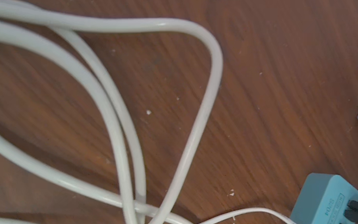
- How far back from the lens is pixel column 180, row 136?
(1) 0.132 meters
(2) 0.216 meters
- (2) 0.216 meters
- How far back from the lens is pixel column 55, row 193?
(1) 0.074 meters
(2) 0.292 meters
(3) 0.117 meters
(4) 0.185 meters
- (4) 0.185 meters
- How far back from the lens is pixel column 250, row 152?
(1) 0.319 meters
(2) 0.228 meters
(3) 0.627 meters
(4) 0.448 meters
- (2) 0.228 meters
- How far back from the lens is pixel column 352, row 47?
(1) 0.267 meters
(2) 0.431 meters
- (1) 0.267 meters
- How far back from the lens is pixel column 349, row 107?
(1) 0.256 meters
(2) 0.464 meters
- (1) 0.256 meters
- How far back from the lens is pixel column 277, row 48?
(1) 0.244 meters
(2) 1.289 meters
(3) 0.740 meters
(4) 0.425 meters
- (1) 0.244 meters
